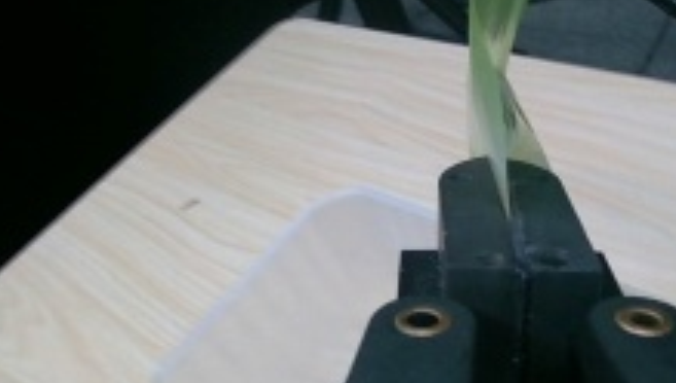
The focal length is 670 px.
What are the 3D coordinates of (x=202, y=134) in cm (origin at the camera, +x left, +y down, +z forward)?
(11.1, -4.8, 58.3)

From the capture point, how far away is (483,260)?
0.263 ft

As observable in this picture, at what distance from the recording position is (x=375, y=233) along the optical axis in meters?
0.33

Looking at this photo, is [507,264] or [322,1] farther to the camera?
[322,1]

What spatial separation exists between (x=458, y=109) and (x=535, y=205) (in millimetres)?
398

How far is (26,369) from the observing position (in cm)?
46.7

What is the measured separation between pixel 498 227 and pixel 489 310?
0.041 feet

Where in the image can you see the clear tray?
(260,328)

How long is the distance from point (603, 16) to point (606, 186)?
4.414ft

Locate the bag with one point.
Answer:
(498, 54)

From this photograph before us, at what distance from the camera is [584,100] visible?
17.14 inches

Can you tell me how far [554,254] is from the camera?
0.08 meters

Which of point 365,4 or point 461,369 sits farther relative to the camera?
point 365,4

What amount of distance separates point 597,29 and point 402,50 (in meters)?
1.16

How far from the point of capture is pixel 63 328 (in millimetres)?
482

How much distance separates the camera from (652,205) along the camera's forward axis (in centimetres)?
35.8

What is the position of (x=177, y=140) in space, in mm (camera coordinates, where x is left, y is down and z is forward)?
(133, -44, 590)

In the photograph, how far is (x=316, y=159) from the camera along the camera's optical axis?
0.50 metres
